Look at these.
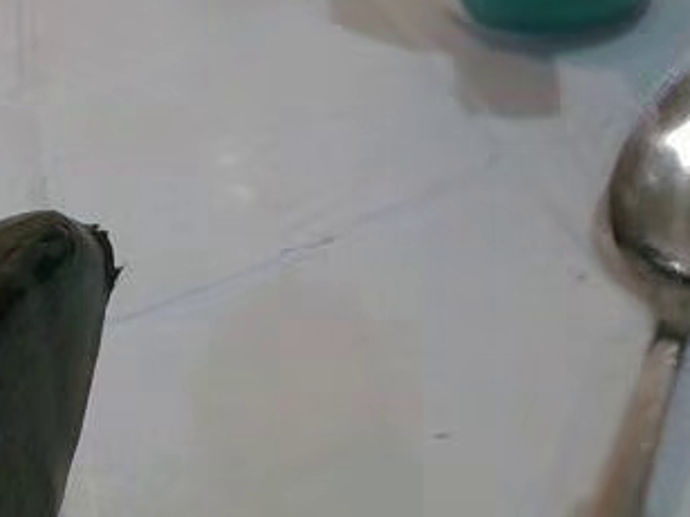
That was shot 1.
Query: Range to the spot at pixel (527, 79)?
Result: The depth of the spot at pixel (527, 79) is 9.1 in.
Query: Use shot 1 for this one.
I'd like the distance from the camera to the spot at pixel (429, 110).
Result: The estimated depth of the spot at pixel (429, 110) from the camera is 8.8 in.
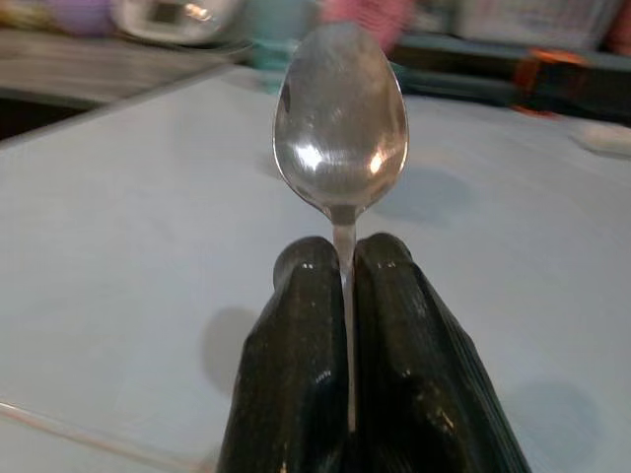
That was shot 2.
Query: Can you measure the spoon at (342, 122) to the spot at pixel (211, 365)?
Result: The distance of the spoon at (342, 122) from the spot at pixel (211, 365) is about 4.5 in.
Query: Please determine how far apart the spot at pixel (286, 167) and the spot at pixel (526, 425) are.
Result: As the crow flies, the spot at pixel (286, 167) to the spot at pixel (526, 425) is 5.5 in.
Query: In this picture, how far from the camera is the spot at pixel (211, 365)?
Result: The spot at pixel (211, 365) is at a depth of 6.6 in.
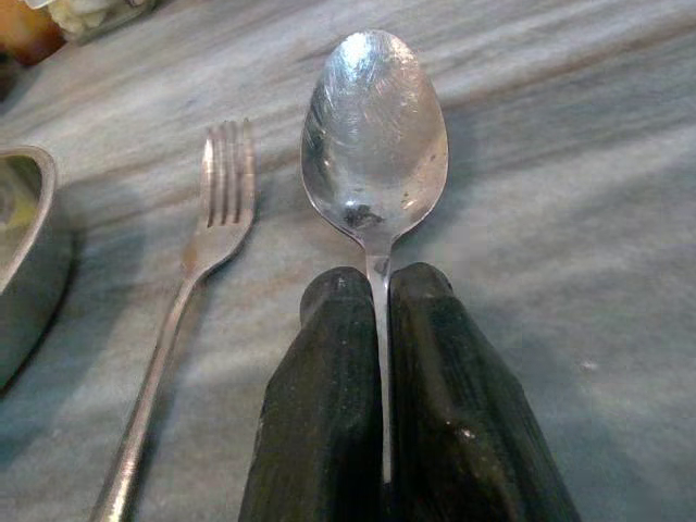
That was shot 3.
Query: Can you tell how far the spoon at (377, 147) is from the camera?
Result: From where the picture was taken, the spoon at (377, 147) is about 5.1 in away.
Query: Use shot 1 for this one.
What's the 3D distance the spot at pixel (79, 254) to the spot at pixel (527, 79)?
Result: The distance of the spot at pixel (79, 254) from the spot at pixel (527, 79) is about 6.4 in.
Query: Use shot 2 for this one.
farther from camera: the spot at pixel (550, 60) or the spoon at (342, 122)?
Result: Given the spot at pixel (550, 60) and the spoon at (342, 122), the farther one from the lens is the spot at pixel (550, 60).
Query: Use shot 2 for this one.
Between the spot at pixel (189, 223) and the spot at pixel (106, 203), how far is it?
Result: The Euclidean distance from the spot at pixel (106, 203) to the spot at pixel (189, 223) measures 2.6 in.
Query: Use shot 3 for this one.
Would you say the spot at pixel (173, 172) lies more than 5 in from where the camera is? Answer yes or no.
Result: yes
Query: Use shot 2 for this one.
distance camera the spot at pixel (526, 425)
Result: Measured from the camera, the spot at pixel (526, 425) is 6.2 in away.
